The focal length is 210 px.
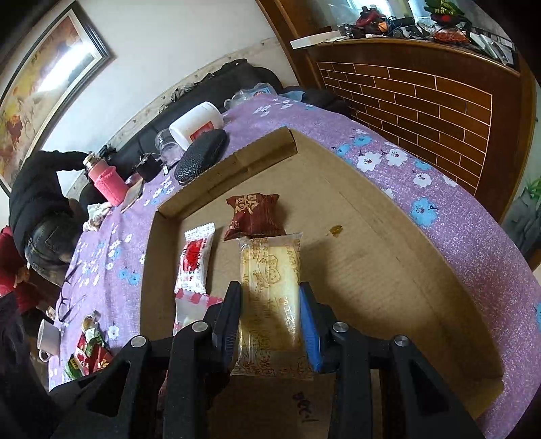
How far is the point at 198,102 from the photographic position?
1176 millimetres

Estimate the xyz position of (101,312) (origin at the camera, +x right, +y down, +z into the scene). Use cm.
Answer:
(-27.1, 13.0, 24.1)

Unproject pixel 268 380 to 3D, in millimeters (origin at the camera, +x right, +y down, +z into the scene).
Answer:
(1, 96, 112)

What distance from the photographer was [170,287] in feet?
0.650

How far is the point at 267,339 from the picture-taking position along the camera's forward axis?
10.1cm

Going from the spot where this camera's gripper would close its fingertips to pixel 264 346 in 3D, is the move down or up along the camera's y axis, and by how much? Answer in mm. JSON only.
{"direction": "down", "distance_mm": 24}

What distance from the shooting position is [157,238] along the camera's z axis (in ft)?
0.742

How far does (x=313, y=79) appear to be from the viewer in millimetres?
1099

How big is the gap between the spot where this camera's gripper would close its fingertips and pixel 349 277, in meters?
0.057

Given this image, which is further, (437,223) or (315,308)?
(437,223)

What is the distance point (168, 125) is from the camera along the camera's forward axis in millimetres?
1196

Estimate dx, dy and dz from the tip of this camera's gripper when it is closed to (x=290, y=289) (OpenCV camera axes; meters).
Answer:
(0.012, -0.004, -0.015)

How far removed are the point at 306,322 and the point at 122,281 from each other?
0.931ft

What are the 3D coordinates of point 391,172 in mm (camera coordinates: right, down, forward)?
(111, -55, 157)

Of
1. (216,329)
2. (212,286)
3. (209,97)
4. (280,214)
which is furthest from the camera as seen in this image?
(209,97)

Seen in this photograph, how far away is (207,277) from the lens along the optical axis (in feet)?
0.617

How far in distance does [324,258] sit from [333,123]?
0.666 feet

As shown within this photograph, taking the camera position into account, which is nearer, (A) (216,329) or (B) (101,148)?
(A) (216,329)

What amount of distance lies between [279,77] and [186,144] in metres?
1.462

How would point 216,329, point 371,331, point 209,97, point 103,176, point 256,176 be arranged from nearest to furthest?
point 216,329, point 371,331, point 256,176, point 103,176, point 209,97

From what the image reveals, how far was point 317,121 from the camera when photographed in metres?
0.267

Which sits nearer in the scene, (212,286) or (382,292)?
(382,292)

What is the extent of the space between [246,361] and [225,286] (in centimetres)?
8.3

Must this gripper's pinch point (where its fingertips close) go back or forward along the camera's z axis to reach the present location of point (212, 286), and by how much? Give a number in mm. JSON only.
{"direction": "forward", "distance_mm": 49}

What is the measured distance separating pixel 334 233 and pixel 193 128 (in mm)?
389

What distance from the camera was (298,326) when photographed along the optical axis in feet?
0.338

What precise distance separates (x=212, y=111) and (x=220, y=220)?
12.65 inches
